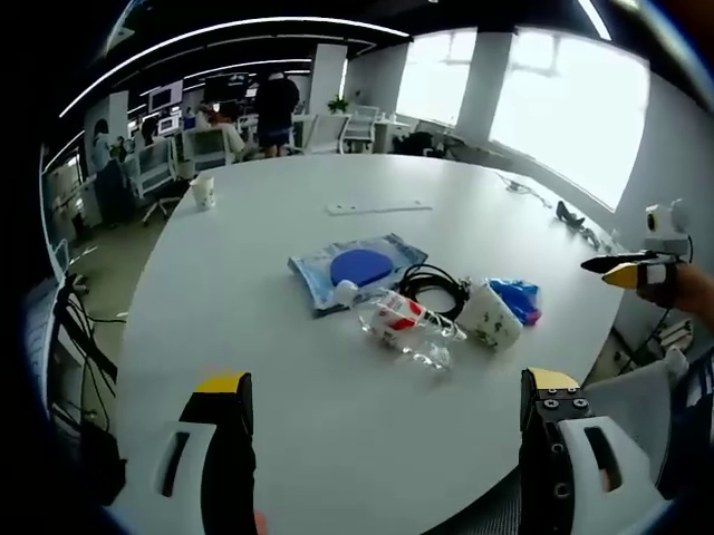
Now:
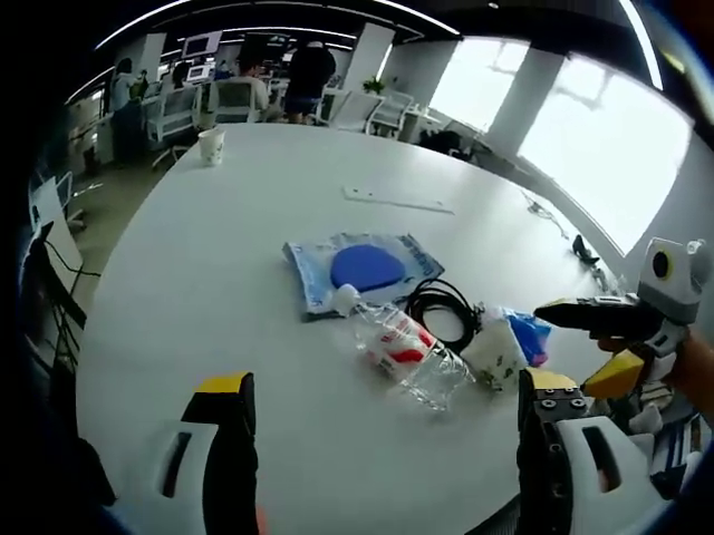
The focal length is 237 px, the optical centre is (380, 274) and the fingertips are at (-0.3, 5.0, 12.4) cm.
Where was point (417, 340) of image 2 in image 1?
[409, 311]
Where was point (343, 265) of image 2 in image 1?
[339, 269]
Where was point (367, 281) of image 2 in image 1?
[362, 277]
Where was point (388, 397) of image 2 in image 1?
[395, 366]
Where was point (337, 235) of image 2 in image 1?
[330, 246]
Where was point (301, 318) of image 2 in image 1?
[312, 315]
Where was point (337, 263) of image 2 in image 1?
[334, 268]
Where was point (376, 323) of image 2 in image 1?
[373, 305]
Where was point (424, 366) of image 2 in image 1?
[421, 332]
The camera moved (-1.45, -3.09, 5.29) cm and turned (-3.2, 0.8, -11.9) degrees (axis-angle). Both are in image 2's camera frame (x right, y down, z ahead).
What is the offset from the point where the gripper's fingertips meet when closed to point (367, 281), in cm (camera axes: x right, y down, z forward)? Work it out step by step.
In image 1: (362, 277)
Lens distortion: small
Without the rotation = (362, 277) rotated by (3.2, -0.8, 11.9) degrees = (360, 260)
Parallax in y = 260 − 281 = -21 px
Pixels from centre = 260 − 274 = -14 px
Depth = (focal length × move down − pixels from centre × move ahead) ÷ parallax = (237 × (-3.09) − (-14) × 5.29) ÷ (-21) = (-732.33 − (-74.06)) ÷ (-21) = -658.27 ÷ (-21) = 31.3 cm
Right of the camera = (x − centre x) × depth ÷ focal length = (367 − 380) × 31.3 ÷ 237 = -1.7 cm
Down from the camera = (y − centre y) × depth ÷ focal length = (281 − 274) × 31.3 ÷ 237 = 0.9 cm
From the fingertips = (right, down, depth) − fingertips = (-1.7, 0.9, 31.3) − (-0.3, 5.0, 12.4) = (-1.4, -4.1, 18.9) cm
Between the fingers? no
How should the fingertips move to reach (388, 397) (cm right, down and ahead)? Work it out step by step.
In image 1: (395, 366)
Lens distortion: too large to triangulate
Depth by eye ≈ 22.4 cm
Right of the camera ≈ 0.9 cm
Down from the camera ≈ 12.9 cm
From the fingertips = (right, down, depth) − fingertips = (0.9, 12.9, 22.4) − (-0.3, 5.0, 12.4) = (1.2, 7.9, 10.0) cm
Between the fingers? no
